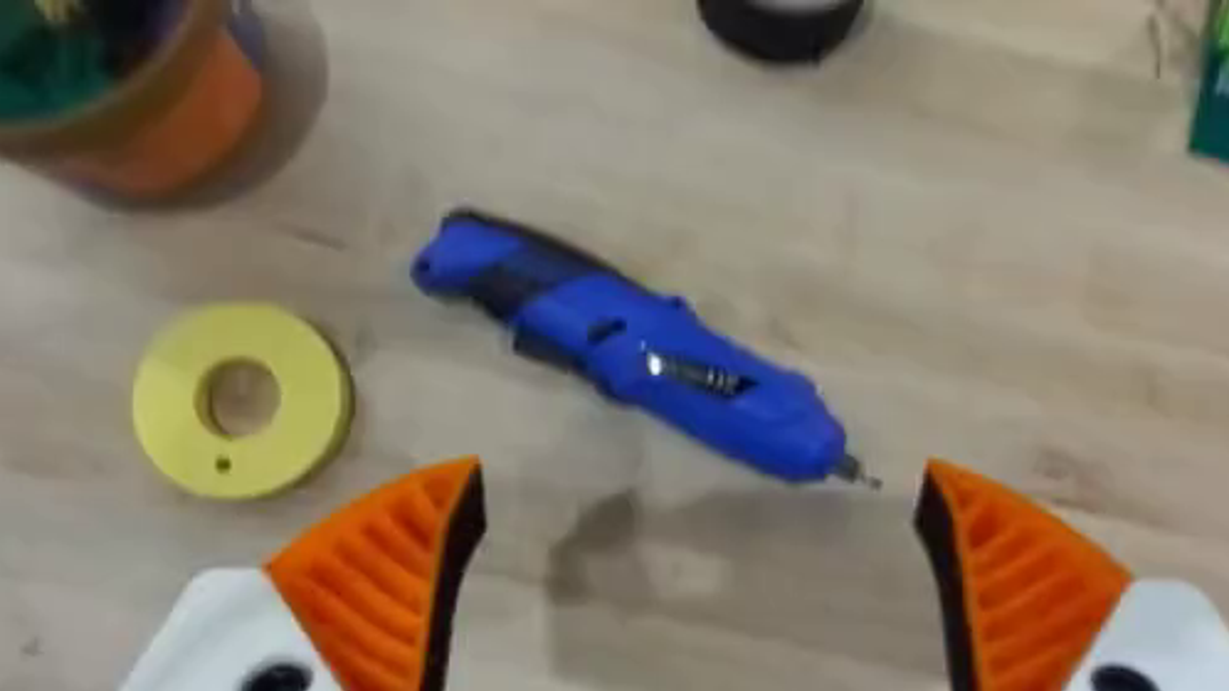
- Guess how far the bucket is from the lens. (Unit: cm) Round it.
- The camera sees the bucket at a depth of 32 cm.
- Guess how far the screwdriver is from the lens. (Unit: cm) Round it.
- The camera sees the screwdriver at a depth of 38 cm.
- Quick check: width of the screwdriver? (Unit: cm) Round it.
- The screwdriver is approximately 5 cm in width.
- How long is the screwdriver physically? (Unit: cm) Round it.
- Measured end to end, the screwdriver is approximately 20 cm.
